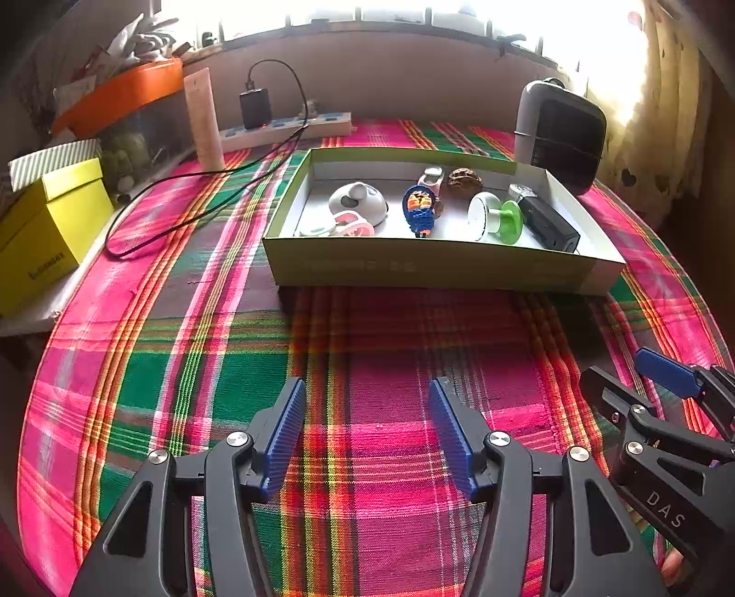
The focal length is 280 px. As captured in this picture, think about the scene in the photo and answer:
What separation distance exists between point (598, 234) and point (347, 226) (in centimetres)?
19.4

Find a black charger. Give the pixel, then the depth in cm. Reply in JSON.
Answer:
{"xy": [255, 108], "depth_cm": 33.0}

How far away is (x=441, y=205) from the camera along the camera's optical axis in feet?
0.632

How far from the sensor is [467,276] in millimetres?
153

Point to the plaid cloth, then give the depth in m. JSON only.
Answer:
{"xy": [385, 348], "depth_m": 0.139}

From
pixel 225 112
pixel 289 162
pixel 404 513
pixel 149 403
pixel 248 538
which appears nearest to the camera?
pixel 248 538

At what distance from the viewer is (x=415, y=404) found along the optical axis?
12.0 cm

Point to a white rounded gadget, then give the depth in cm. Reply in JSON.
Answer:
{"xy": [358, 202], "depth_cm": 18.9}

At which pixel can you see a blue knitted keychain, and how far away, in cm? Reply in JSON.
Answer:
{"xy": [418, 212], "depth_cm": 17.5}

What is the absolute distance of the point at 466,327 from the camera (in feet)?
0.478

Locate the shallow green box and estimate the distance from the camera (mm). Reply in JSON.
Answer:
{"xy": [441, 271], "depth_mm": 151}

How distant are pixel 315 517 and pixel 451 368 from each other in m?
0.092

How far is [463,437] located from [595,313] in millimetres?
154

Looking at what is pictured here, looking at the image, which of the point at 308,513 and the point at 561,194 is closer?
the point at 308,513

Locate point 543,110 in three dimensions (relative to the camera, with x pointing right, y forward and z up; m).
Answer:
(0.185, 0.198, 0.212)

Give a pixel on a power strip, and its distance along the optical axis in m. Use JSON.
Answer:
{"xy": [285, 131], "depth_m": 0.346}

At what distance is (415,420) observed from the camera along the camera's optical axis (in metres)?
0.116

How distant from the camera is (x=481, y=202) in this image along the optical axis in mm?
175

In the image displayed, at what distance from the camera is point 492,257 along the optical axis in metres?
0.141

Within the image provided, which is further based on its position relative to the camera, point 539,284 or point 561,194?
point 561,194

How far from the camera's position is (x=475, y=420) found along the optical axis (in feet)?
0.273

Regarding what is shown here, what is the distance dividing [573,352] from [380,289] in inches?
4.84

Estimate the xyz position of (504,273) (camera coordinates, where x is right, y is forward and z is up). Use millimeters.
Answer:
(80, 150, 22)
